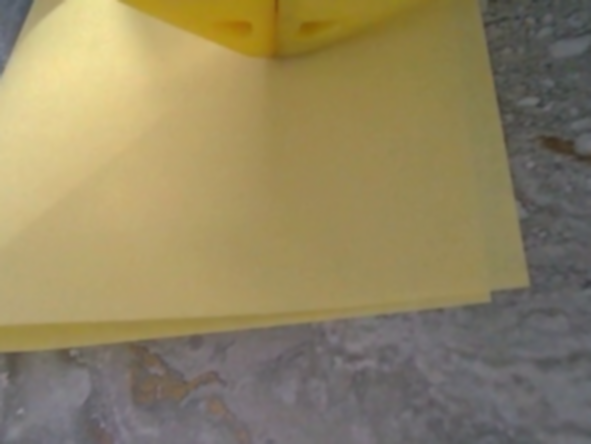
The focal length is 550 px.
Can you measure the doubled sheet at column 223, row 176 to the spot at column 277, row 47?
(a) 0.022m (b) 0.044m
(a)
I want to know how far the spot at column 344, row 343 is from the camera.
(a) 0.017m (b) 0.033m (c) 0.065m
(c)
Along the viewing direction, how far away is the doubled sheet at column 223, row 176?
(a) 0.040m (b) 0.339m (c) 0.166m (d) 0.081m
(d)
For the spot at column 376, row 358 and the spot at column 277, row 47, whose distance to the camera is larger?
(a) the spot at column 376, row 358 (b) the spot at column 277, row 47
(b)
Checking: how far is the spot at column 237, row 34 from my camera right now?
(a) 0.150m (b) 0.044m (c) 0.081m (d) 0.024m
(c)
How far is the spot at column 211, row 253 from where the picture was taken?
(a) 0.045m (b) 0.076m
(b)
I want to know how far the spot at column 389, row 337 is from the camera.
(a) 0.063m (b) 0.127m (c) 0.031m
(a)
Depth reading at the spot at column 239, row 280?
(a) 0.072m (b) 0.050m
(a)
